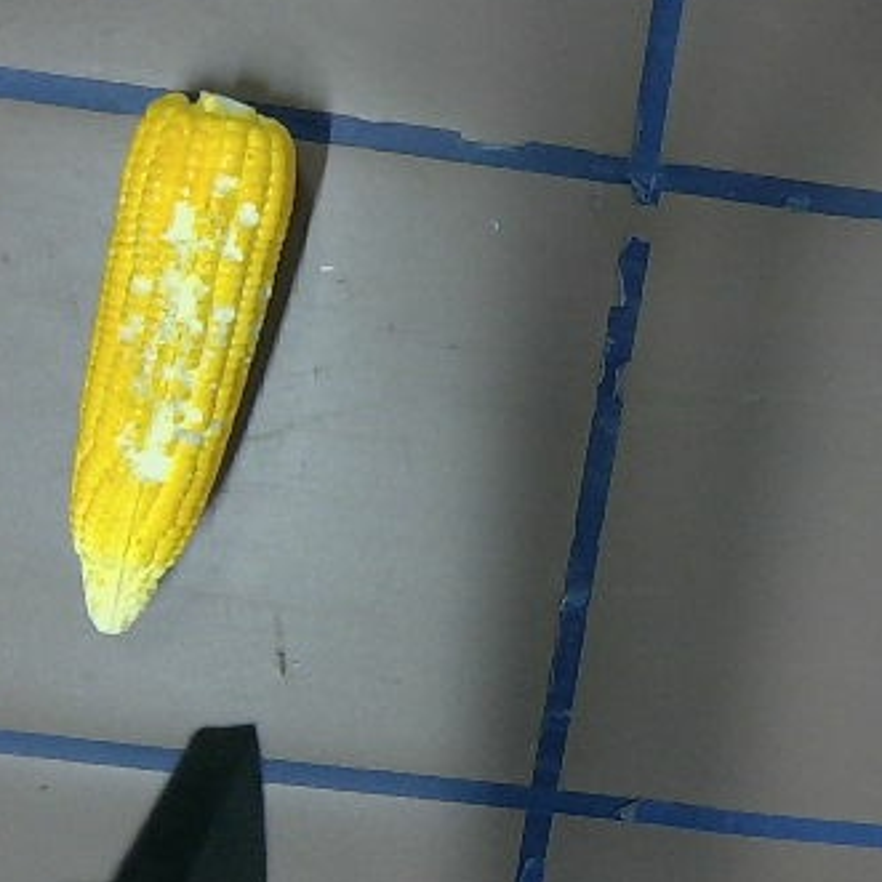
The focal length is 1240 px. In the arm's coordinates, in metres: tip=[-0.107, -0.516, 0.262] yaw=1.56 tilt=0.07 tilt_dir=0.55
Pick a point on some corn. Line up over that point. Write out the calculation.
Corn: pixel (209, 179)
Where the gripper would land: (543, 338)
Error right in the picture ≈ -0.099 m
Error up in the picture ≈ 0.060 m
Picture right, in the arm's axes = (cos(yaw), sin(yaw)) = (cos(1.56), sin(1.56)) = (0.011, 1.000)
Picture up, in the arm's axes = (-sin(yaw), cos(yaw)) = (-1.000, 0.011)
Move = error right × picture right + error up × picture up = -0.099 × (0.011, 1.000) + 0.060 × (-1.000, 0.011) = (-0.061, -0.098) m
New position = tip + move = (-0.107, -0.516) + (-0.061, -0.098) = (-0.168, -0.614) m
Distance to move = √((-0.061)² + (-0.098)²) = 0.115 m
Lined up before the move (within 0.02 m)? 0.115 ≥ 0.02, so no
